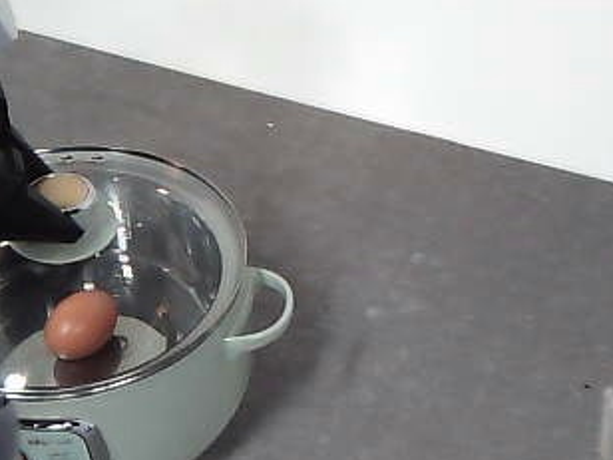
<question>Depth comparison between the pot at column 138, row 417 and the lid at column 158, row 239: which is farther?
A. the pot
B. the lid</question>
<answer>B</answer>
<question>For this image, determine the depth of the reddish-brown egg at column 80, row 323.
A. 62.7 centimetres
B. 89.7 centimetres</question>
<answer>A</answer>
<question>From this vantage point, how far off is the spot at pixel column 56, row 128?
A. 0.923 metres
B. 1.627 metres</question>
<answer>A</answer>
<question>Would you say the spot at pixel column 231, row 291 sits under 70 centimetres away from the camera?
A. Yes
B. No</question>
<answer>A</answer>
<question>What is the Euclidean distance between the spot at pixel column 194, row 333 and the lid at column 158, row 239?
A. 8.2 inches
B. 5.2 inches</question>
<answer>B</answer>
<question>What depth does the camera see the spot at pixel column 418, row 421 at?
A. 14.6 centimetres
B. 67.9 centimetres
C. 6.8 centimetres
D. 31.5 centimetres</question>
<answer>B</answer>
